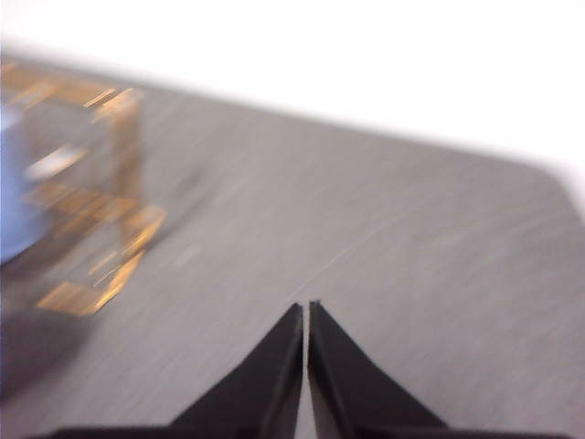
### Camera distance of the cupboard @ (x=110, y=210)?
0.484 meters

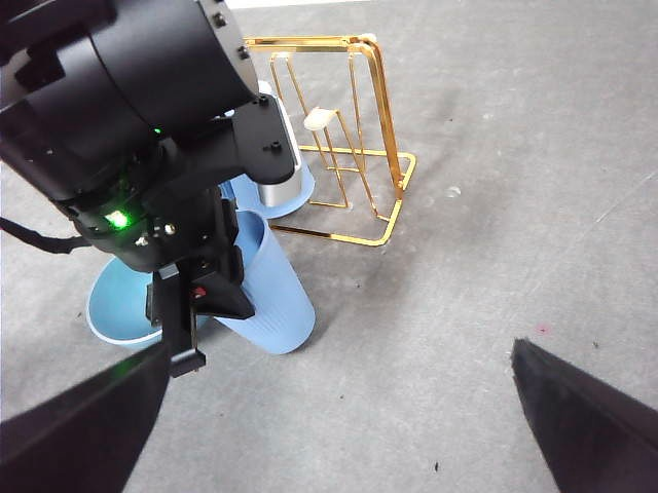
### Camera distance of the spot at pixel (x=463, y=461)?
0.320 meters

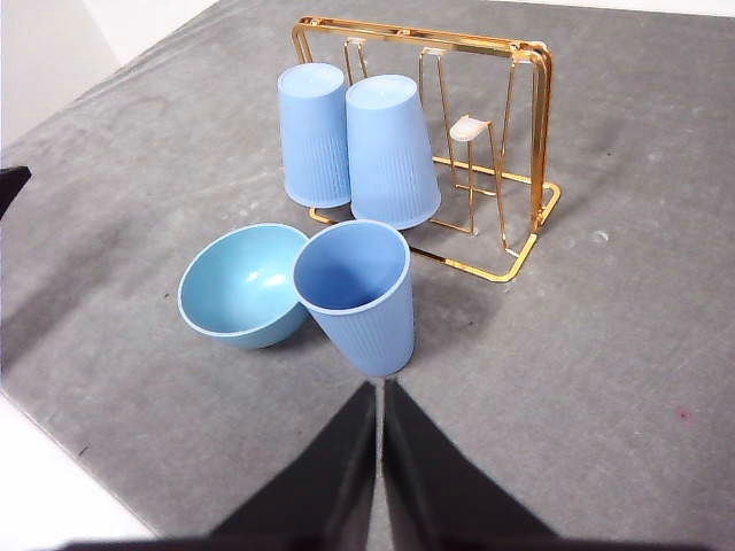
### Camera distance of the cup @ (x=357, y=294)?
0.412 meters

